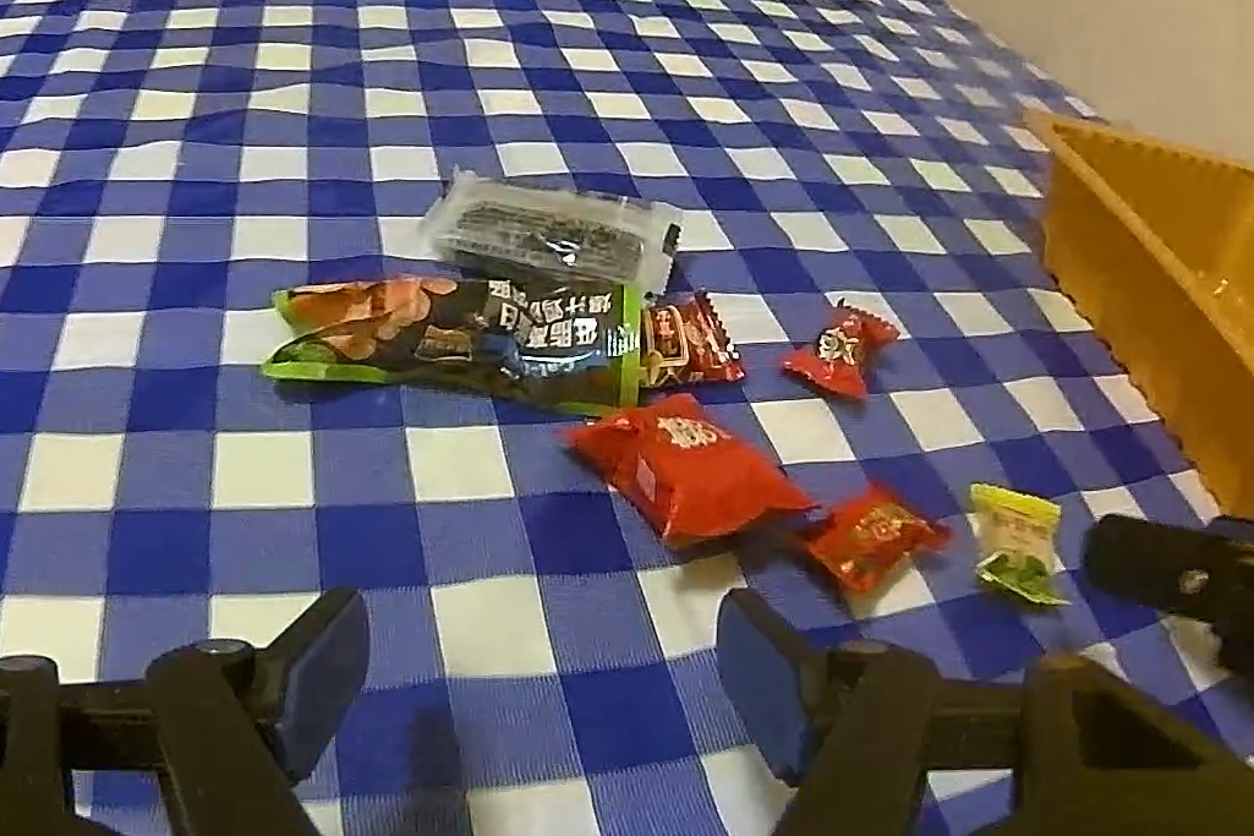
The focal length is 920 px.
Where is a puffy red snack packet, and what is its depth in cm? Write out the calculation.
Pixel: (702, 484)
Endpoints: (645, 515), (726, 431)
Apparent size = sqrt((726 - 645)^2 + (515 - 431)^2) = 117 px
Actual size: about 3.1 cm
Depth = focal length * actual size / apparent size = 920 * 3.1 / 117 = 24.4 cm
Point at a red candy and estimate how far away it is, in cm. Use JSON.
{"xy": [872, 534], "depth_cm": 23.1}
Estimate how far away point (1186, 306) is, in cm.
28.0
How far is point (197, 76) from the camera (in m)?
0.407
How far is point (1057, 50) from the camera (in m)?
0.602
